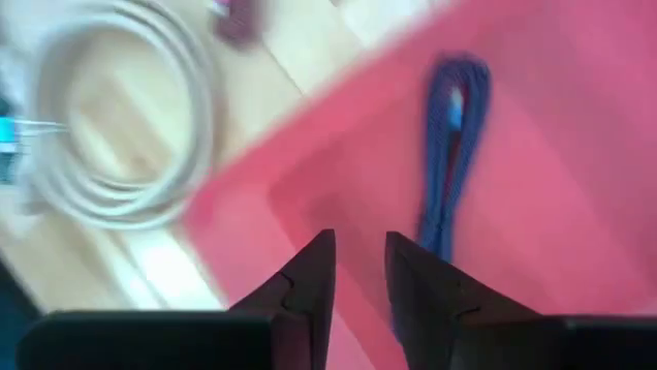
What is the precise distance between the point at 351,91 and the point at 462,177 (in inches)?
3.08

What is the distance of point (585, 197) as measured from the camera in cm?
17.6

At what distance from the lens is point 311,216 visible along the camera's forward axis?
21.0cm

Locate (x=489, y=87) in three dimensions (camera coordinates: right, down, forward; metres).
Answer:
(0.084, -0.051, 0.176)

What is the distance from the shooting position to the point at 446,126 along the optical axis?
0.180 m

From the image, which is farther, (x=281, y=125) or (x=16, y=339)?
(x=16, y=339)

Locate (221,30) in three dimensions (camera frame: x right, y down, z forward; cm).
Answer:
(-6.6, -9.5, 20.6)

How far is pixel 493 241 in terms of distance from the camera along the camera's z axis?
7.46 inches

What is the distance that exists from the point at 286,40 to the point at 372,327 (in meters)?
0.182

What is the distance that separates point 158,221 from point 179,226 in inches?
0.54

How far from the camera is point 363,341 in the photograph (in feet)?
0.698

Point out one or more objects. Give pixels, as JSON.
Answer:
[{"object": "bundled blue cable", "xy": [451, 154]}]

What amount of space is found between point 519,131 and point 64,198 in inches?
11.78

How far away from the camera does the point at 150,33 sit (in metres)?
0.209

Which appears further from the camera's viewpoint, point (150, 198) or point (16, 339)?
point (16, 339)

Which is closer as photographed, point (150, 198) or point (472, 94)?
point (472, 94)

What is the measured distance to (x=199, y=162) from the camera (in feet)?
0.725

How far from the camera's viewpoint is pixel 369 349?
0.212m
